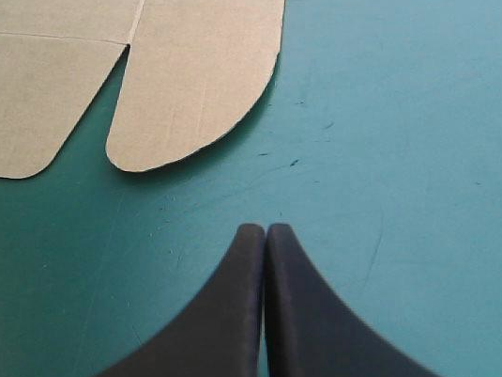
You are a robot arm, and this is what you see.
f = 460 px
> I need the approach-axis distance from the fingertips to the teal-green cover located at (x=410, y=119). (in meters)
0.147 meters in the pointing direction.
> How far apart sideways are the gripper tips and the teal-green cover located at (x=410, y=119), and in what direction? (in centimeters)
Close to 8.4 centimeters to the right.
